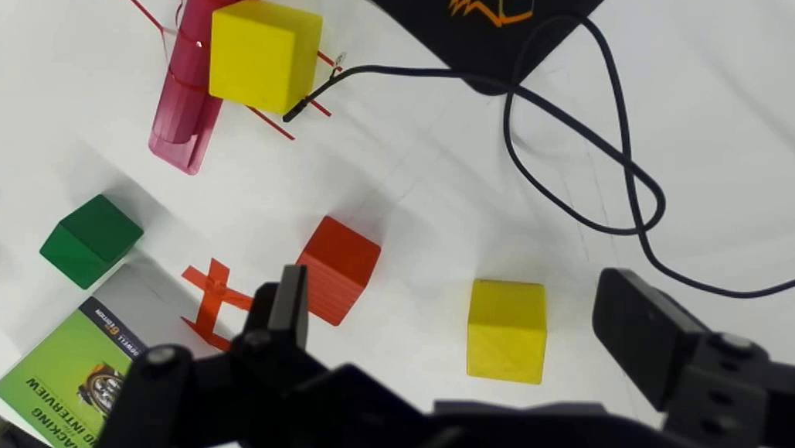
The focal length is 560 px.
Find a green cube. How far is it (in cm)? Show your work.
Location: (90, 241)
Edge pixels: (62, 272), (118, 209)
Apparent size = √((118 − 62)² + (272 − 209)²) = 84 px
Actual size ≈ 7.2 cm
Depth = focal length × actual size / apparent size = 560 × 7.2 / 84 = 48.0 cm
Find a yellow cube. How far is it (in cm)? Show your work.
Location: (507, 330)
Edge pixels: (502, 380), (510, 282)
Apparent size = √((510 − 502)² + (380 − 282)²) = 98 px
Actual size ≈ 6.8 cm
Depth = focal length × actual size / apparent size = 560 × 6.8 / 98 = 38.9 cm
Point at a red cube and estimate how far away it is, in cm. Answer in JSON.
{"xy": [338, 270], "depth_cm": 39.1}
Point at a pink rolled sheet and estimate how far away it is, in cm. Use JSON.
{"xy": [196, 59], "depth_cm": 36.9}
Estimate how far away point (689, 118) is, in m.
0.318
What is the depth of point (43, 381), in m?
0.614
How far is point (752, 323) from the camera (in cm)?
37.0
